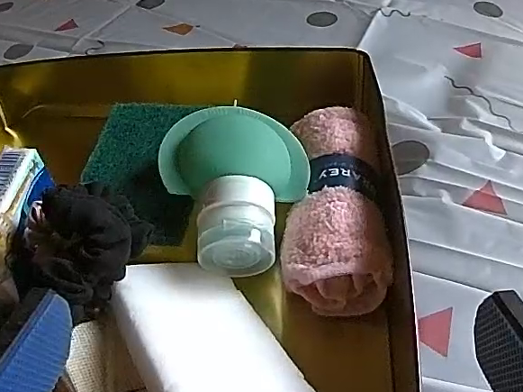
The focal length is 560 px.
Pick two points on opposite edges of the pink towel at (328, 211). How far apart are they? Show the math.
Actual size ~ 4.2 cm
Endpoints: (290, 211), (380, 211)
Size in pixels = 380 - 290 = 90 px
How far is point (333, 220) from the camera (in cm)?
24.3
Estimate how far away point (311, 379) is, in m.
0.227
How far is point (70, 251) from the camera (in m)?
0.215
